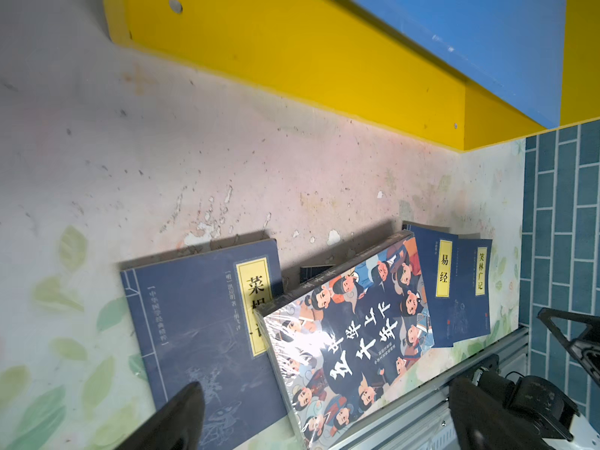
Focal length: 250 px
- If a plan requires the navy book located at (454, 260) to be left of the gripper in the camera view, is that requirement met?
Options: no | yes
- no
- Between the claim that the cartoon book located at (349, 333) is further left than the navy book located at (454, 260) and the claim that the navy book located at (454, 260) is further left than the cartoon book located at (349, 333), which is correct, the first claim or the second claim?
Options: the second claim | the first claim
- the first claim
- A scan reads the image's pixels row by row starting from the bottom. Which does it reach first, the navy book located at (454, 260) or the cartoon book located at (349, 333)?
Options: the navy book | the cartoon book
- the cartoon book
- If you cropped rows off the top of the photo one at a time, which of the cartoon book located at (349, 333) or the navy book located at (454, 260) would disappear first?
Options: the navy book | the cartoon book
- the navy book
